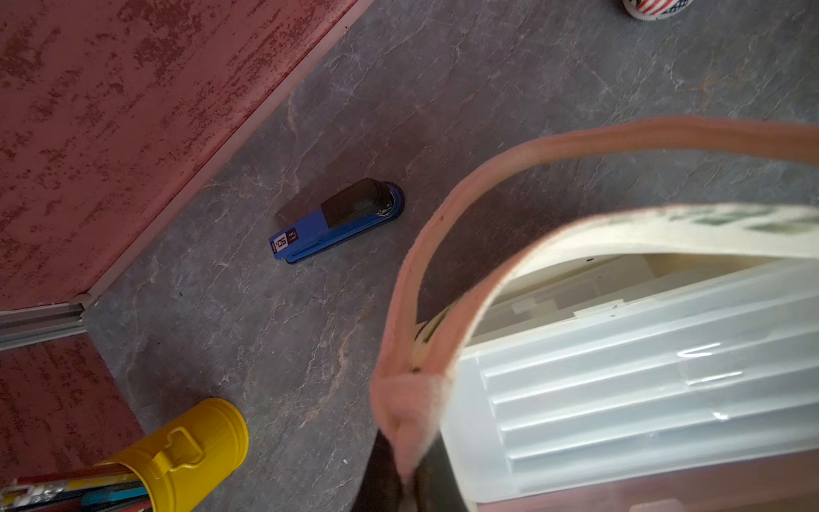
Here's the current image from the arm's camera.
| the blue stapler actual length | 6.1 inches |
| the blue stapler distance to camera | 11.1 inches |
